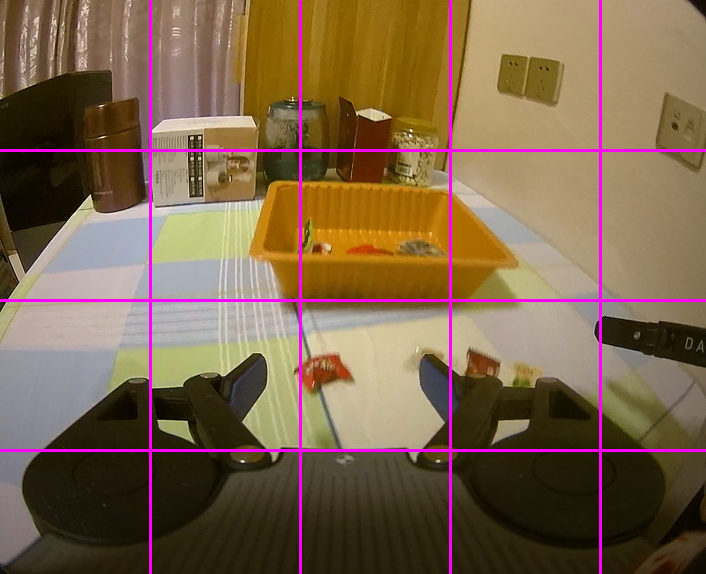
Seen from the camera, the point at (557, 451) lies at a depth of 5 centimetres.
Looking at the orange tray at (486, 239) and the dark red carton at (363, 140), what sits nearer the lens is the orange tray.
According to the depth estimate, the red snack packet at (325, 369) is 26 centimetres from the camera.
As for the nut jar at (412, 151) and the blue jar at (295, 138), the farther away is the nut jar.
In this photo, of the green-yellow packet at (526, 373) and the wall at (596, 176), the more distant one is the wall.
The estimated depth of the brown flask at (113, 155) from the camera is 43 centimetres.
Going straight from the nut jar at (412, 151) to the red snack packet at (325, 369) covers 53 centimetres.
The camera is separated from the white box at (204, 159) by 49 centimetres.
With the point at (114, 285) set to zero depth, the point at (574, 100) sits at 8 centimetres.
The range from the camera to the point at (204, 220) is 47 centimetres.
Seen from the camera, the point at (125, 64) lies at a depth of 97 centimetres.
